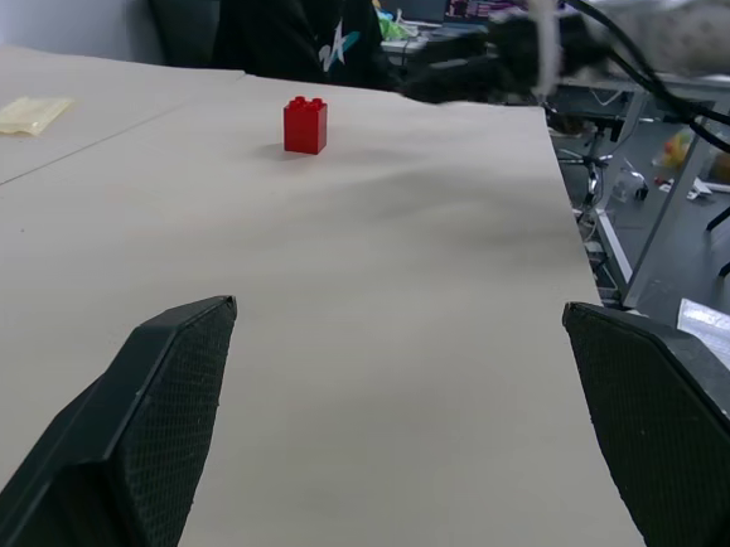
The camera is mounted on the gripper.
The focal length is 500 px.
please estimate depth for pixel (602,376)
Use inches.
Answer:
Close to 3.4 in.
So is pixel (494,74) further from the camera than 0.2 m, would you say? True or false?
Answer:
True.
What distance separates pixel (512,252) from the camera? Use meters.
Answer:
Close to 0.307 m.
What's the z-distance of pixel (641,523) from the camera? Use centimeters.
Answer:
7.1 cm.
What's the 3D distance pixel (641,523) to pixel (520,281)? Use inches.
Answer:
My estimate is 8.4 in.
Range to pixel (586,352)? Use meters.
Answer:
Maybe 0.092 m.
